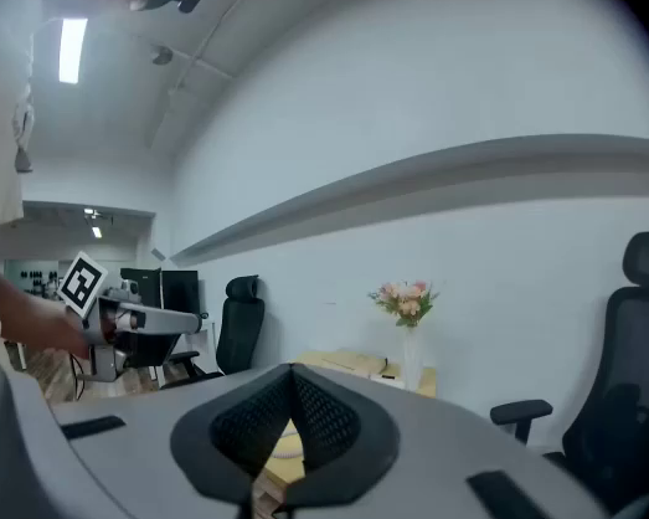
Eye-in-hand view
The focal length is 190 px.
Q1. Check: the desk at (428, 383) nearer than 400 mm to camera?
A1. No

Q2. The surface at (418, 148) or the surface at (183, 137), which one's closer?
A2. The surface at (418, 148) is nearer.

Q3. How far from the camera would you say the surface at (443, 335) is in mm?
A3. Roughly 626 mm.

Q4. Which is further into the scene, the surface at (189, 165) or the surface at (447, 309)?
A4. the surface at (189, 165)

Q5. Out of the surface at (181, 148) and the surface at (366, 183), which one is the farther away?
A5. That would be the surface at (181, 148).

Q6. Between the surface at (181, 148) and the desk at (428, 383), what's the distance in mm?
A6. Roughly 3672 mm in a straight line.

